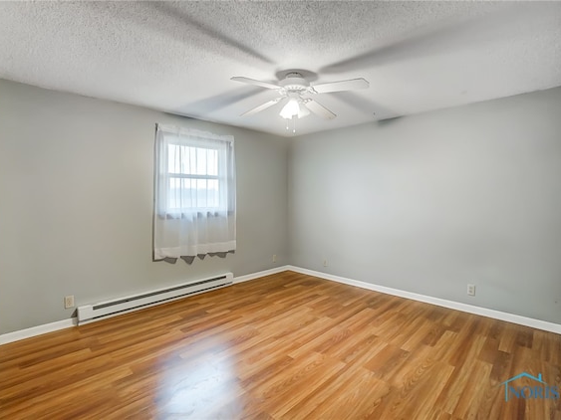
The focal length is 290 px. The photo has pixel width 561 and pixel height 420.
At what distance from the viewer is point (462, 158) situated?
3.26m

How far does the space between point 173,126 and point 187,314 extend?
90.4 inches

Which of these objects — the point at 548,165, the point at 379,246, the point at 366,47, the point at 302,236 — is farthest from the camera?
the point at 302,236

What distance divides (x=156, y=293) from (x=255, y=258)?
1.62 meters

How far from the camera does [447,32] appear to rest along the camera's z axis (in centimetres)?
184

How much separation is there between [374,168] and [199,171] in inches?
95.6

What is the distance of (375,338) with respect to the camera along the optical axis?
2.67 meters

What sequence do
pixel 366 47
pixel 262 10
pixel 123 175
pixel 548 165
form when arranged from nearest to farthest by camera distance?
pixel 262 10
pixel 366 47
pixel 548 165
pixel 123 175

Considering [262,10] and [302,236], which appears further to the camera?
[302,236]

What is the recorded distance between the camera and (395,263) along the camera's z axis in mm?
3869

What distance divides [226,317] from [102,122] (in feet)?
8.28

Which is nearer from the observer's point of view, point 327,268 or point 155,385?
point 155,385

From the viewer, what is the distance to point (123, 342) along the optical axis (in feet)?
8.84

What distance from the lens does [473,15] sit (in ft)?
5.45

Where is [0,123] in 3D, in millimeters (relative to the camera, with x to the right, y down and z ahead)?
(-2482, -766, 2691)

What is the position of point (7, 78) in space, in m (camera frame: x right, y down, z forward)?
(-2.40, -1.17, 2.67)

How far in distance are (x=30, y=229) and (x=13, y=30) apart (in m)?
1.76

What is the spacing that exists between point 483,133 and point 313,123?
213 centimetres

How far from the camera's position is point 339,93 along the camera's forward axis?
9.67 ft

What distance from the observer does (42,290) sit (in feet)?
9.60

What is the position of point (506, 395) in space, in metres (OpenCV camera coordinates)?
(1.50, 1.23, 1.86)

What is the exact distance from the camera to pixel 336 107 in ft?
11.3

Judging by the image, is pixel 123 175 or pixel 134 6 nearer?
pixel 134 6
